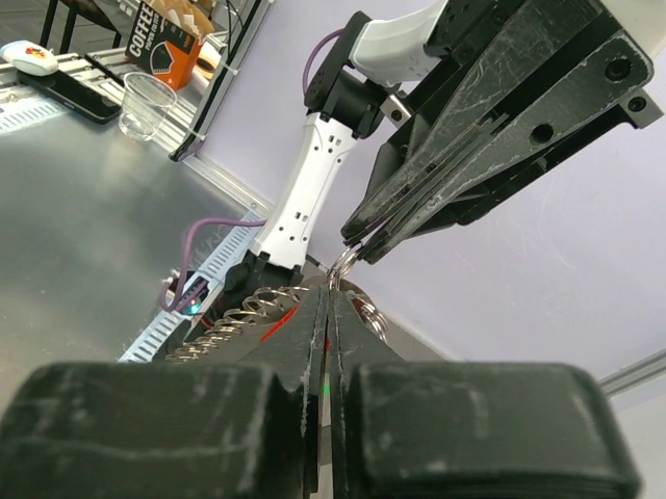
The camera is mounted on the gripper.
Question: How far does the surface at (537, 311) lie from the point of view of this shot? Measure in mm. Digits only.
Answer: 838

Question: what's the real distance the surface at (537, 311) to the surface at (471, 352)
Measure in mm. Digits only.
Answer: 180

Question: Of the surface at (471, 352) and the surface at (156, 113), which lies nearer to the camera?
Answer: surface at (156, 113)

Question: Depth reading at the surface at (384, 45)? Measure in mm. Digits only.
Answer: 410

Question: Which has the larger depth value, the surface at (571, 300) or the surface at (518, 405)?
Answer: surface at (571, 300)

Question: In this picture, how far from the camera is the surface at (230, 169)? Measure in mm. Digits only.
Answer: 818

